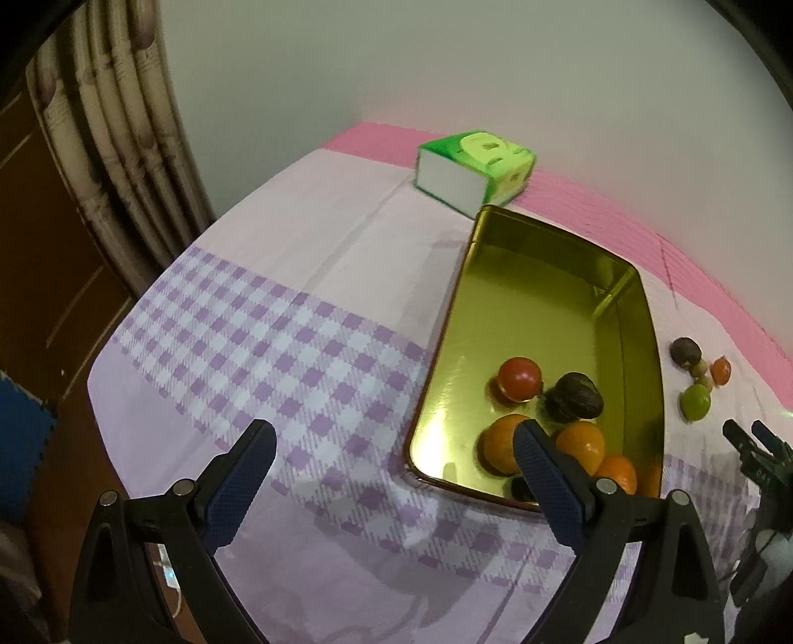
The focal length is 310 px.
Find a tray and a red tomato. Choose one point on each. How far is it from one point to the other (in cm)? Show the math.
Tray: pixel (540, 294), depth ≈ 25.9 cm
Red tomato: pixel (519, 379), depth ≈ 18.8 cm
Offset across the image ≈ 8.7 cm
Depth offset = 25.9 − 18.8 = 7.1 cm
Straight-line distance = √(offset across the image² + depth offset²) = √(8.7² + 7.1²) = 11.2 cm
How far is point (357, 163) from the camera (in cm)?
37.3
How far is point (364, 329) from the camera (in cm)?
22.8
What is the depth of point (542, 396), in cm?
20.8
